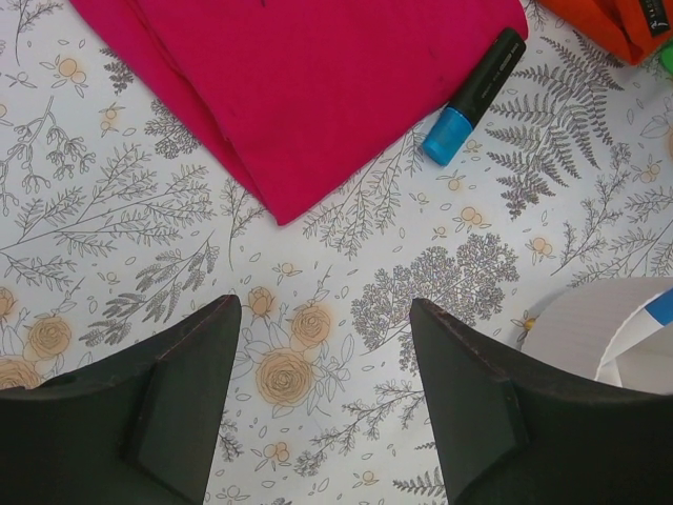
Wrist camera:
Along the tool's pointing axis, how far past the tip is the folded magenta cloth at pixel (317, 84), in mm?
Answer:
About 182 mm.
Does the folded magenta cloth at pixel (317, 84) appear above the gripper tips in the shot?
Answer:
Yes.
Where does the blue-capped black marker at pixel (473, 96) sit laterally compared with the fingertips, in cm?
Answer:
Right: 10.2 cm.
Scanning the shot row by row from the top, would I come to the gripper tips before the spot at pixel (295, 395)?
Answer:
Yes.
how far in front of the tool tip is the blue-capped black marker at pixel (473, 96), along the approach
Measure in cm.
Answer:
About 18.9 cm.
